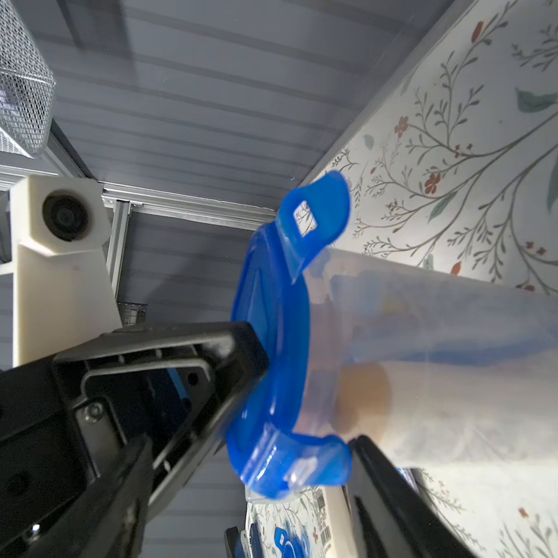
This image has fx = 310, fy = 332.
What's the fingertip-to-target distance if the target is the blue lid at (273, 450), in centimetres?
1.5
